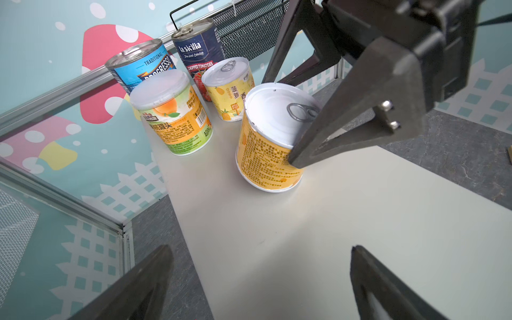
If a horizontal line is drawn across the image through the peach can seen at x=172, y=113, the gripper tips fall below it.
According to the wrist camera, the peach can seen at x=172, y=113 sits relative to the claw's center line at 3.1 cm up.
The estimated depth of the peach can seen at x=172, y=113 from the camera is 21.9 cm.
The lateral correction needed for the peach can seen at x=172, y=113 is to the left.
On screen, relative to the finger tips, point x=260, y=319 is lower.
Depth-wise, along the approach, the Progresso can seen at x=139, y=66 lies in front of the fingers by 20.8 cm.
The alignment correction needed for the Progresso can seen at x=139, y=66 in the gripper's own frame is 16.1 cm to the left and 7.8 cm up.
